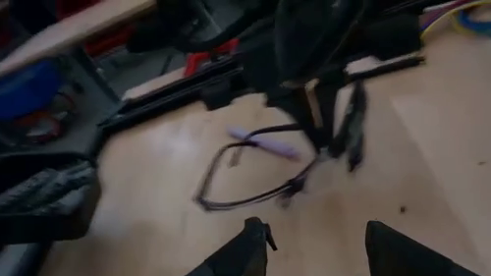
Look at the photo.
How far away is the small black bin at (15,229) from the hand's fingertips, in cm? No need to be exact. Leave out the unit. -> 35
